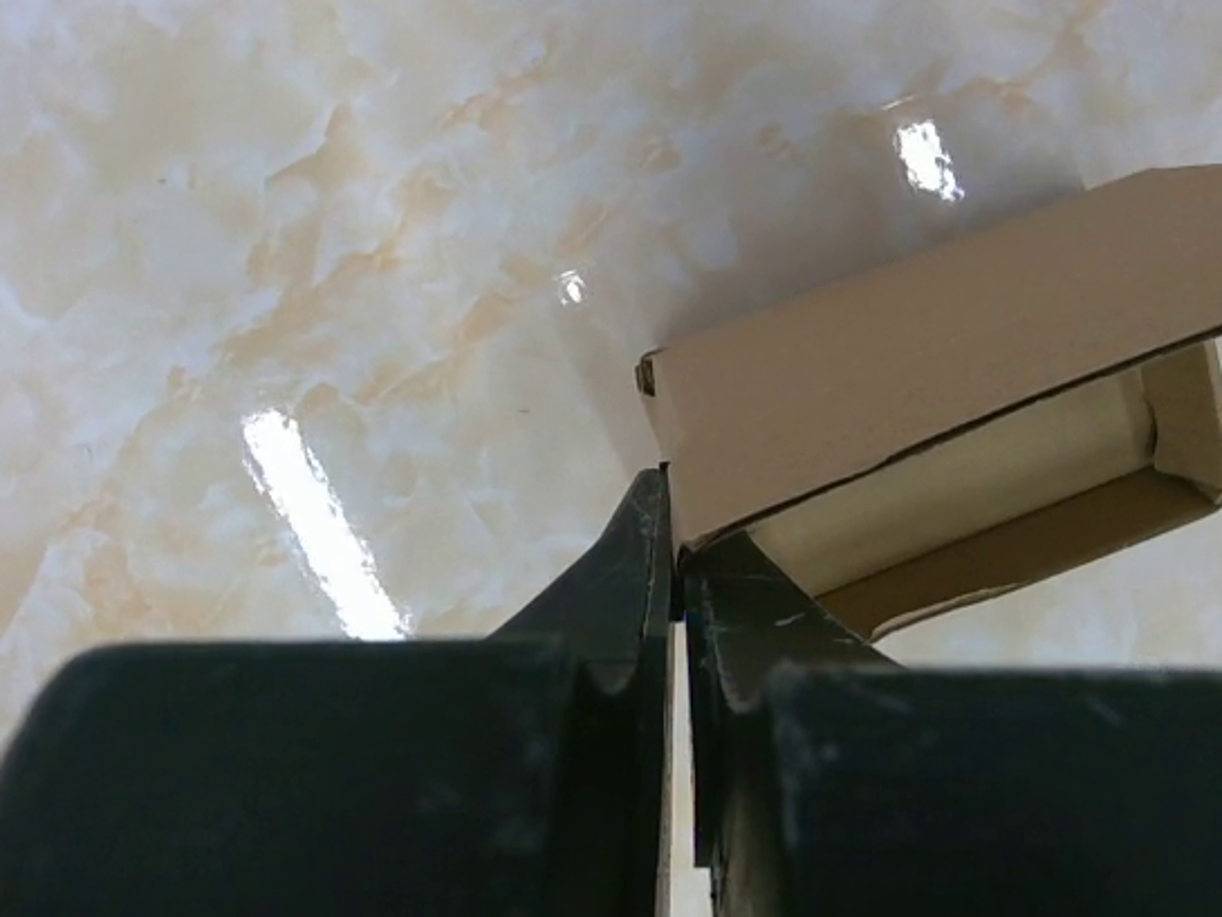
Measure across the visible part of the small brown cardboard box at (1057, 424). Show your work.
Physical size ≈ 9.0 cm
Opposite edges: (987, 232), (1105, 552)
Apparent size = √((1105 − 987)² + (552 − 232)²) = 341 px
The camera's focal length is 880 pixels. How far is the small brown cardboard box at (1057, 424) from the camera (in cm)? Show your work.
Depth = focal length × physical size / apparent size = 880 × 9.0 / 341 = 23.2 cm
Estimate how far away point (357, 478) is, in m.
0.234
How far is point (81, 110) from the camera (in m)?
0.215
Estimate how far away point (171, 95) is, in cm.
21.6
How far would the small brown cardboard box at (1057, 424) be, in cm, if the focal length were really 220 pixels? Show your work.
Depth = focal length × physical size / apparent size = 220 × 9.0 / 341 = 5.8 cm
